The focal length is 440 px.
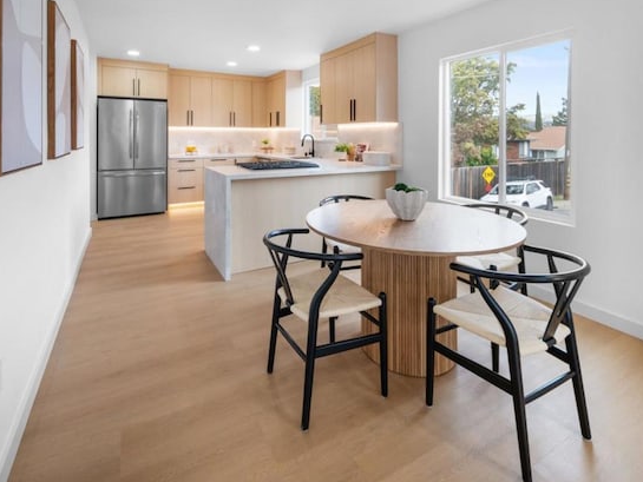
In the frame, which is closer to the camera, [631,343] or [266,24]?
[631,343]

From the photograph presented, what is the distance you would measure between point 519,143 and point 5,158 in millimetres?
3614

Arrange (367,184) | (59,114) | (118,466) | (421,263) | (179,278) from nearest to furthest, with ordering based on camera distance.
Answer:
(118,466)
(421,263)
(59,114)
(179,278)
(367,184)

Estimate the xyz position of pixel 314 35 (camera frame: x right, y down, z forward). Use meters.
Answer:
(-0.08, -2.35, 5.00)

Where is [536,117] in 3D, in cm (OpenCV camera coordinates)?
(173, -100, 357)

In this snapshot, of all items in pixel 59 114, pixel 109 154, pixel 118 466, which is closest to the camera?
pixel 118 466

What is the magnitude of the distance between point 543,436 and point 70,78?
3.77m

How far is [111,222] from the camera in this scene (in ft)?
21.3

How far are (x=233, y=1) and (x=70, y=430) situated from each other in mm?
3599

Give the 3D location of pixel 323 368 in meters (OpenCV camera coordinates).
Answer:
(0.01, 0.70, 2.38)

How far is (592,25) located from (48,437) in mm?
3927

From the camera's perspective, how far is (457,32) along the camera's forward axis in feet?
13.7

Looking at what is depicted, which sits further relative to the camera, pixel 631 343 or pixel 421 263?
pixel 631 343

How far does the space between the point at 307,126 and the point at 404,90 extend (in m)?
3.19

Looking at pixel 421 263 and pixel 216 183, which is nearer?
pixel 421 263

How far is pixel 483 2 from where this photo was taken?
3.83 m

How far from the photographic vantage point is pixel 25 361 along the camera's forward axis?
6.42 ft

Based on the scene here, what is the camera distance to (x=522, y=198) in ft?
12.5

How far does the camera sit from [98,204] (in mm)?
6570

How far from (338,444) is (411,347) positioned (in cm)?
72

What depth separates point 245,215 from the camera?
4.09 metres

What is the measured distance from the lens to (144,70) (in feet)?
22.5

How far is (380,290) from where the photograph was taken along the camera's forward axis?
7.65 ft
